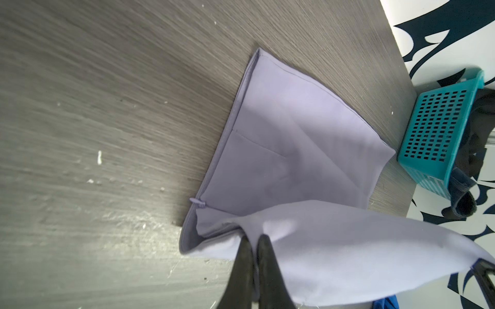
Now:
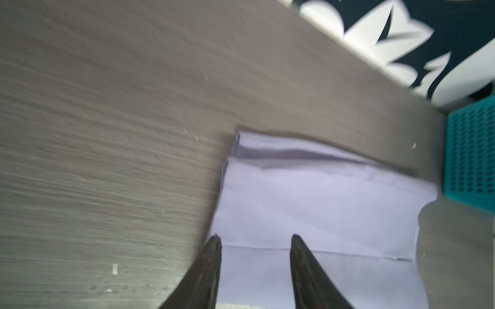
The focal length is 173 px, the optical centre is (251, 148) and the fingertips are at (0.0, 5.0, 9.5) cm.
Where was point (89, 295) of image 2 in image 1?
[62, 181]
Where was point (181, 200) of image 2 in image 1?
[189, 96]
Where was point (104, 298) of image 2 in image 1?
[84, 189]
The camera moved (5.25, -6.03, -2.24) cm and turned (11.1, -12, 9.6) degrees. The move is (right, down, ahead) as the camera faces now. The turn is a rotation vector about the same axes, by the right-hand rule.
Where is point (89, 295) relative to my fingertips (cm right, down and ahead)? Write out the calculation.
In image 1: (62, 181)
Lens distortion: small, but non-square pixels can throw off triangulation
Depth by eye: about 16.1 cm
Right of the camera: about -15.1 cm
Down from the camera: about 12.8 cm
From the fingertips = (right, down, depth) - fingertips = (-15.1, 12.8, 16.1) - (0.0, 5.0, 9.5) = (-15.1, 7.8, 6.6) cm
Is that point where the fingertips would close? no
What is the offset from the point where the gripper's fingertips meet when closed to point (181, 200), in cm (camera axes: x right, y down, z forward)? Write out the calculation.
In image 1: (189, 96)
Lens distortion: small, but non-square pixels can throw off triangulation
Depth by eye: about 19.5 cm
Right of the camera: about -7.9 cm
Down from the camera: about 5.5 cm
From the fingertips = (right, down, depth) - fingertips = (-7.9, 5.5, 19.5) - (0.0, 5.0, 9.5) = (-7.9, 0.5, 10.0) cm
Is that point where the fingertips would close? no
